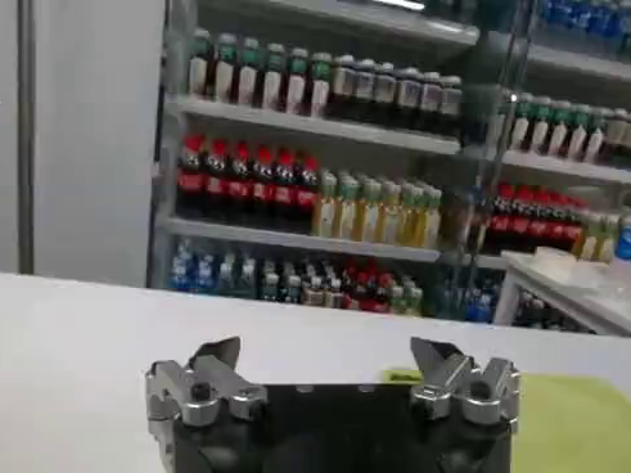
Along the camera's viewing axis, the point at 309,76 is 1288 millimetres out.
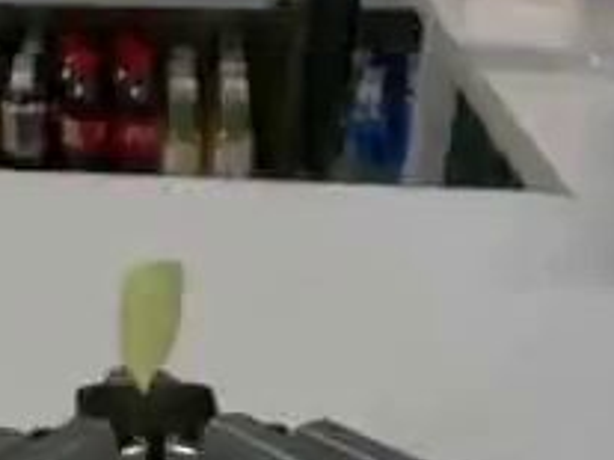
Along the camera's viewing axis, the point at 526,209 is 598 millimetres out.
